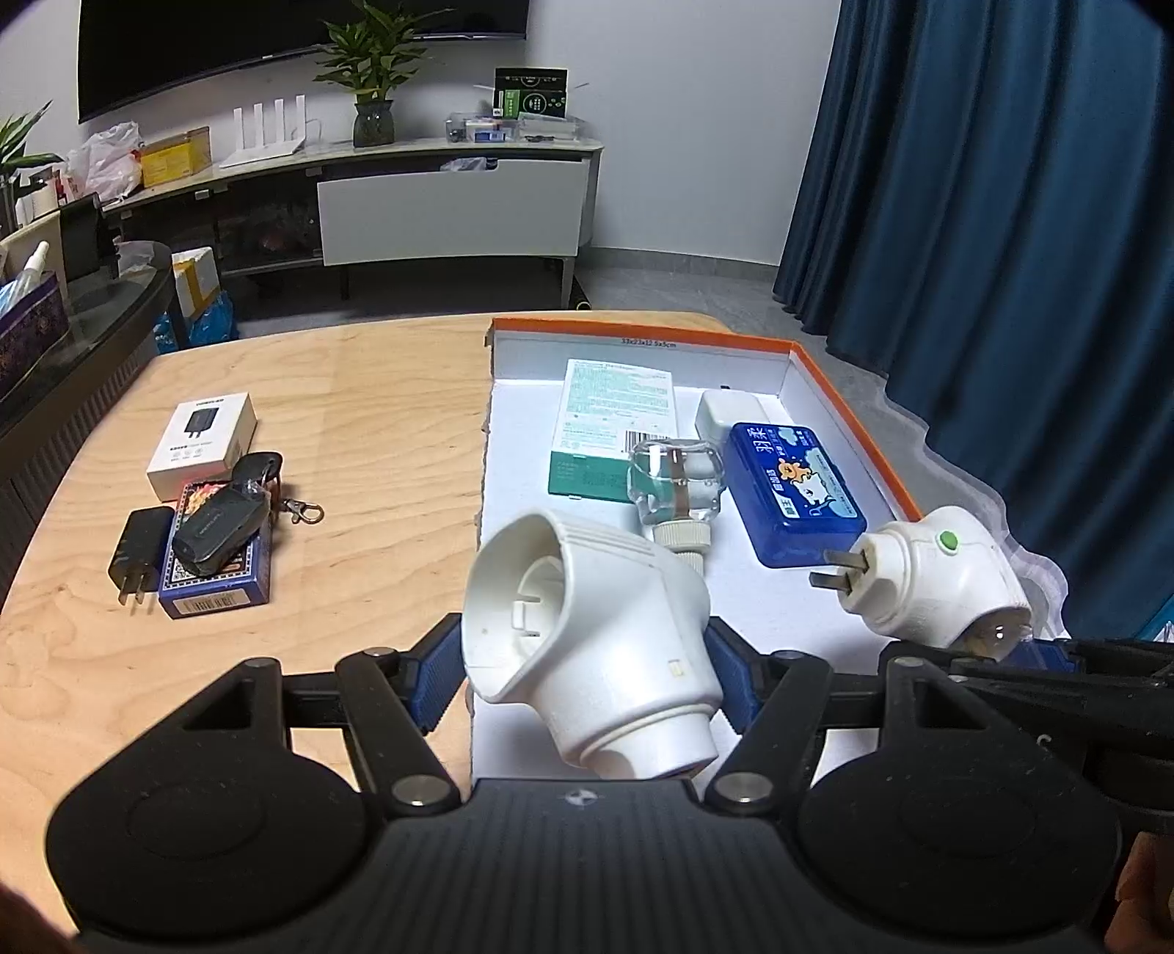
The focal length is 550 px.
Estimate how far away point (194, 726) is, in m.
0.07
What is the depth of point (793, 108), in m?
1.31
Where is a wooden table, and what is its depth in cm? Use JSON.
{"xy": [367, 412], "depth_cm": 35.2}
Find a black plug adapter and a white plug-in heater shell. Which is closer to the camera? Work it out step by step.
Black plug adapter: at (136, 555), depth: about 21.5 cm
White plug-in heater shell: at (588, 632), depth: about 10.8 cm
Depths: 10.8 < 21.5
Answer: white plug-in heater shell
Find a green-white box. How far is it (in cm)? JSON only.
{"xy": [613, 430], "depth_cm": 30.2}
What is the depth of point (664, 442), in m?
0.27
